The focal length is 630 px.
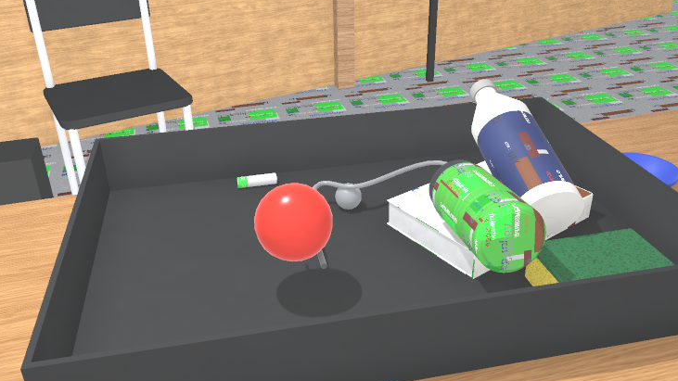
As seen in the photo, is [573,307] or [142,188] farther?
[142,188]

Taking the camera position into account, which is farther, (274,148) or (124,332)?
(274,148)

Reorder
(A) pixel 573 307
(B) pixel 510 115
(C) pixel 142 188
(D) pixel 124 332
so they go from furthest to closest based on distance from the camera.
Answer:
(C) pixel 142 188, (B) pixel 510 115, (D) pixel 124 332, (A) pixel 573 307

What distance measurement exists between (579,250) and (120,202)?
0.535 m

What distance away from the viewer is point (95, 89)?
2.265 m

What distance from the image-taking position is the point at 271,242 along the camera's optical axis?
0.568 m

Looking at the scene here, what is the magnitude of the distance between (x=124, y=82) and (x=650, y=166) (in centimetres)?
195.4

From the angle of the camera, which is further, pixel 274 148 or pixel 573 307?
pixel 274 148

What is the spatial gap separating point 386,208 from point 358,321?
29.6 centimetres

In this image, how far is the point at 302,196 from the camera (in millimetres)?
569

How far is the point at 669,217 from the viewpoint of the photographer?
0.650 meters

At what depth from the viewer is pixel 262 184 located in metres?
0.814

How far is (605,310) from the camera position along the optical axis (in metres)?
0.532

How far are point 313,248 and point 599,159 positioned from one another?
0.392m

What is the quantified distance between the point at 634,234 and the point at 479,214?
19.1 cm

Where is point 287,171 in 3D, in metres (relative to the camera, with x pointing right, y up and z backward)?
(-0.069, 0.025, -0.852)

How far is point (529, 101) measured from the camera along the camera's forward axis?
0.879m

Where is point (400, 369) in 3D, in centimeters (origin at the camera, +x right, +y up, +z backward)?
(5.0, -14.5, -51.5)

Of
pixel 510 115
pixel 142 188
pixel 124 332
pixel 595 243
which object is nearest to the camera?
pixel 124 332

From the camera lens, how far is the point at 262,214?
57.0 cm

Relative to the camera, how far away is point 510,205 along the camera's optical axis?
54.3 cm

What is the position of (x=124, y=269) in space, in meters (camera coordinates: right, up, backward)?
(-0.224, -0.082, -0.662)

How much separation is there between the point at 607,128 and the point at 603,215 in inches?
11.09
